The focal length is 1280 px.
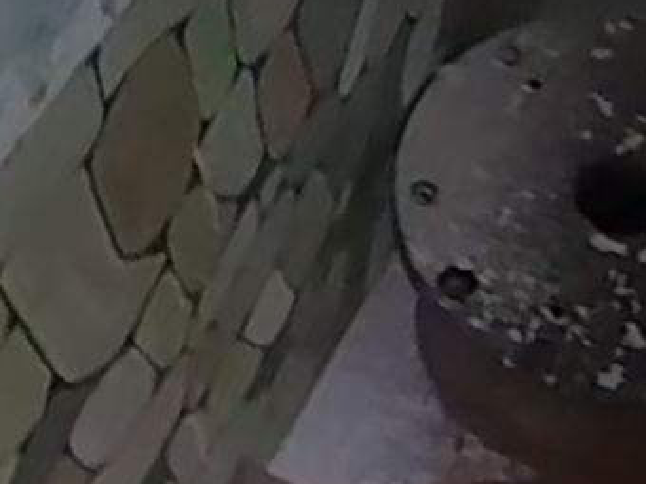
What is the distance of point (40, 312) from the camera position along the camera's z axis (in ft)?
2.637

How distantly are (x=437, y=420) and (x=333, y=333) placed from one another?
0.818ft

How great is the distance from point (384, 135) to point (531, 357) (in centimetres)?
29.9

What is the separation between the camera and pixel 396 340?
176.8 cm

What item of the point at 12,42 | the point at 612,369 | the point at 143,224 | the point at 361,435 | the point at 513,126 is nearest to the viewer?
the point at 12,42

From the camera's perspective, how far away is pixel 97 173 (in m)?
0.787

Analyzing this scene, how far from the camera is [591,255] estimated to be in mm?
1355

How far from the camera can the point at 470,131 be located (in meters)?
1.422

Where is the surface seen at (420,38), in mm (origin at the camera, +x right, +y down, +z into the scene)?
(109, -226, 1415)

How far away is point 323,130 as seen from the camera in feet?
3.940

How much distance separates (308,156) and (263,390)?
267 millimetres

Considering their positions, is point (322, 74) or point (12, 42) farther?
point (322, 74)

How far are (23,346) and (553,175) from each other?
760mm

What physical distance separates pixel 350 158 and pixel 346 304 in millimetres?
202

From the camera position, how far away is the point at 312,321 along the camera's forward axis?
139.4 centimetres

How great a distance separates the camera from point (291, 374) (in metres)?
1.369

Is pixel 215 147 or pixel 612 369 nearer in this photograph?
pixel 215 147

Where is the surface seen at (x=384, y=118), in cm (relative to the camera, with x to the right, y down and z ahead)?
(6.8, -13.5, 139.9)

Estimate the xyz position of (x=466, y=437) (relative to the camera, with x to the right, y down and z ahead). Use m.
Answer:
(0.179, 0.244, 1.604)

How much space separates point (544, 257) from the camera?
53.27 inches

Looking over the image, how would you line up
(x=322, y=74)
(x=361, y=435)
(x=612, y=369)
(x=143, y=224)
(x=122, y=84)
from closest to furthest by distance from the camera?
(x=122, y=84), (x=143, y=224), (x=322, y=74), (x=612, y=369), (x=361, y=435)

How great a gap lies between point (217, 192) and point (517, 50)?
612 mm

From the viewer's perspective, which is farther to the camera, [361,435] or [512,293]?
[361,435]
